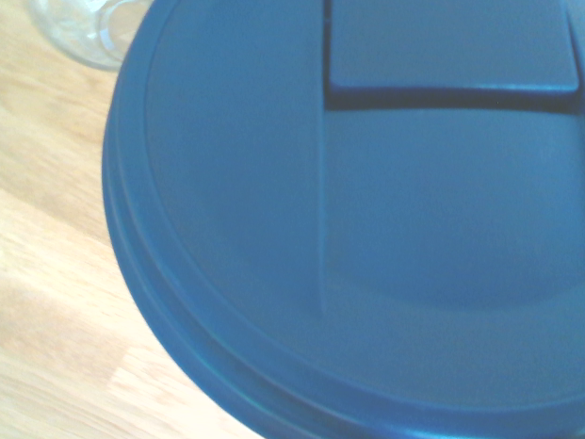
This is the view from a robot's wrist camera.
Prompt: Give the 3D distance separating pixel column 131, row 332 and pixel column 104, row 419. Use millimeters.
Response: Best guess: 70 millimeters.

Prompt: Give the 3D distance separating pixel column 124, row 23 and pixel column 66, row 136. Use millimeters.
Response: Best guess: 92 millimeters.

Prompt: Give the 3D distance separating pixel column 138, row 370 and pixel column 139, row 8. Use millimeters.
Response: Best guess: 273 millimeters.

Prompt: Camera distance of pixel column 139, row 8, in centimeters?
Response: 41.3 centimeters, roughly.

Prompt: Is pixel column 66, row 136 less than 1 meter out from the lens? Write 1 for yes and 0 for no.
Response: 1

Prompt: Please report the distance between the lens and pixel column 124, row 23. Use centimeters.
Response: 41.1 centimeters or so.

